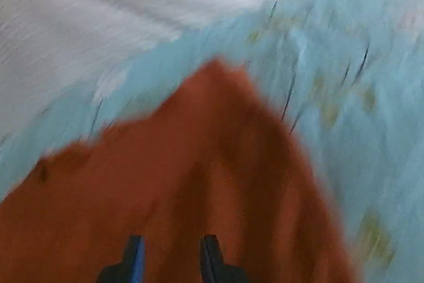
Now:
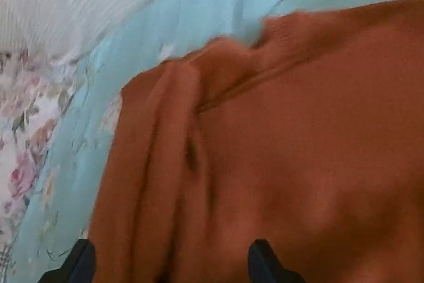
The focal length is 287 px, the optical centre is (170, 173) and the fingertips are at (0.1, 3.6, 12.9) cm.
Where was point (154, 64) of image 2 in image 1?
[35, 164]
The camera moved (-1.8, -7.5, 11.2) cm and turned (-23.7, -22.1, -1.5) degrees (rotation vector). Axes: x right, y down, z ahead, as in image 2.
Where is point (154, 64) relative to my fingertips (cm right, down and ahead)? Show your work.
Same point in image 1: (35, 164)
Lens distortion: too large to triangulate
Estimated depth ≈ 27.8 cm
Right of the camera ≈ -1.7 cm
Down from the camera ≈ -11.1 cm
Offset = (right, down, depth) − fingertips = (-1.7, -11.1, 27.8) − (0.1, 3.6, 12.9) = (-1.8, -14.7, 14.9) cm
Would closing now pinch that exact spot? no
